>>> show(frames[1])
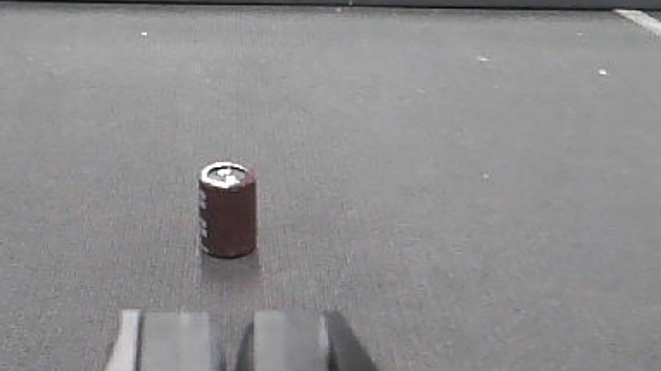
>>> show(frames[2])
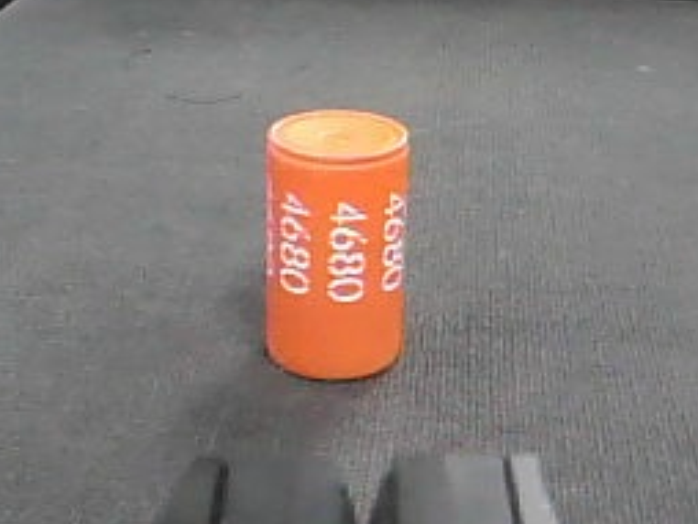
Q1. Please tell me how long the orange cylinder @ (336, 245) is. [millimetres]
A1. About 88 mm

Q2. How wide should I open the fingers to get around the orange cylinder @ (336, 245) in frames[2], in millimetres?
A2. About 44 mm

